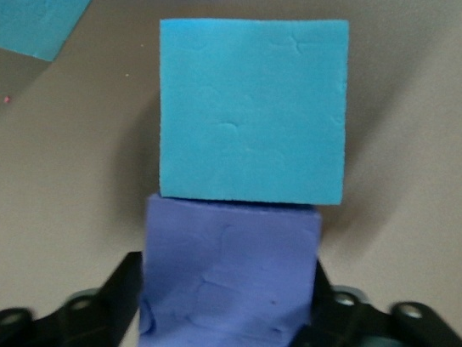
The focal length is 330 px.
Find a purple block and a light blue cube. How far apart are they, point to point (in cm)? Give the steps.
Purple block: pixel (228, 270), depth ≈ 10.7 cm
Light blue cube: pixel (253, 109), depth ≈ 10.4 cm
Offset across the image ≈ 5.3 cm
Depth offset = 10.7 − 10.4 = 0.3 cm
Straight-line distance = √(offset across the image² + depth offset²) = √(5.3² + 0.3²) = 5.3 cm
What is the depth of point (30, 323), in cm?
10.6
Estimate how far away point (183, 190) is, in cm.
10.7
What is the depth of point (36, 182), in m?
0.174
